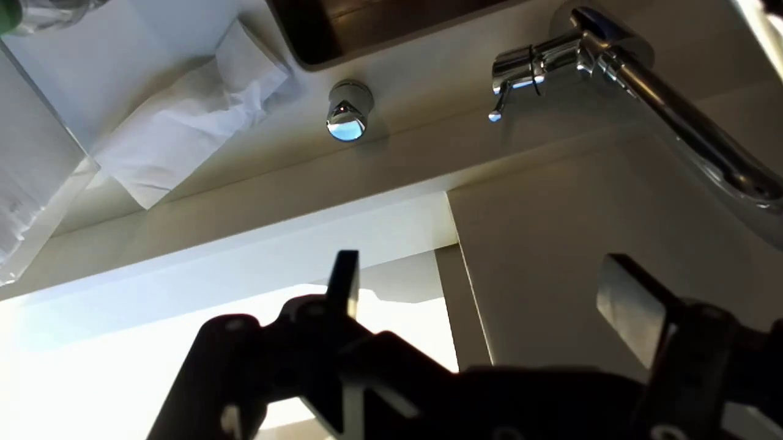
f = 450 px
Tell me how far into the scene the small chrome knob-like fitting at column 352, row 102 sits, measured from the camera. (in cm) 44.5 centimeters
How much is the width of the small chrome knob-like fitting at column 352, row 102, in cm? 4.0 centimeters
